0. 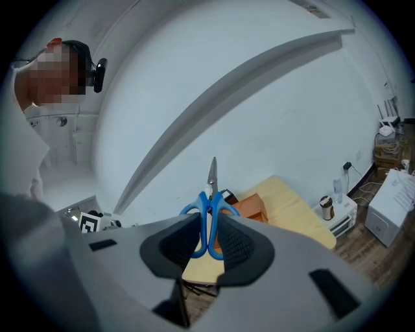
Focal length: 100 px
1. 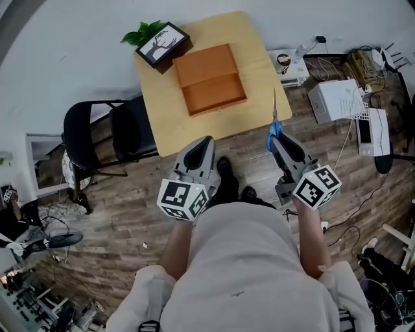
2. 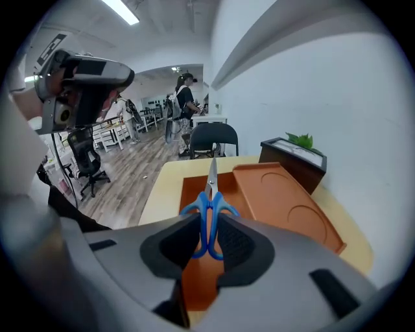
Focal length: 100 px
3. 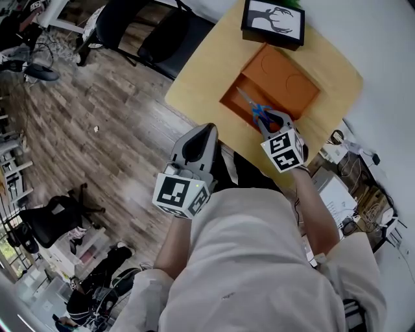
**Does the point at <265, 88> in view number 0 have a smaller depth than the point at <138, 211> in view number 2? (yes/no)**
yes

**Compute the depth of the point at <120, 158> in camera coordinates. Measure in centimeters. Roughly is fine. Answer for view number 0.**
105 cm

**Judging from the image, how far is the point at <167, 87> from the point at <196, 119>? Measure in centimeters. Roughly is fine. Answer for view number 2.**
407 cm

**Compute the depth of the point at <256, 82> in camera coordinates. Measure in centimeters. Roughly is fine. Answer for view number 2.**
64 cm

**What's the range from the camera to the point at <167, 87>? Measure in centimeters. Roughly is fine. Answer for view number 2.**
385 cm

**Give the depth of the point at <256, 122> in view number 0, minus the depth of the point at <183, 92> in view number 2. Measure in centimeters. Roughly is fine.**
-72 cm

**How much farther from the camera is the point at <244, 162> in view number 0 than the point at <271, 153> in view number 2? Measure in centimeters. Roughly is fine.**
46 cm

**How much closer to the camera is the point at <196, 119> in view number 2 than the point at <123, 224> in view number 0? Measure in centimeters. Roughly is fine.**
35 cm

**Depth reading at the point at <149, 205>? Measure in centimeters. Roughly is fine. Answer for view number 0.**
127 cm

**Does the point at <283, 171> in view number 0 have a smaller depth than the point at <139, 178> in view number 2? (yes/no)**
yes

